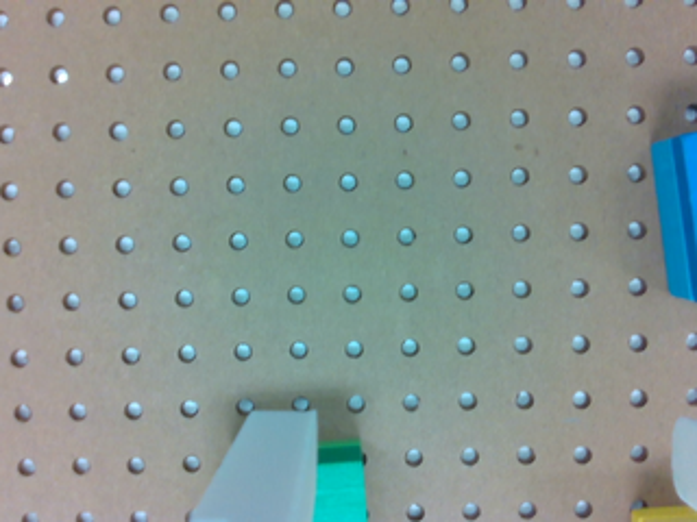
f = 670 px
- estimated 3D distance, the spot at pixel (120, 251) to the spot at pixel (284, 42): 12 centimetres.
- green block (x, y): (340, 483)
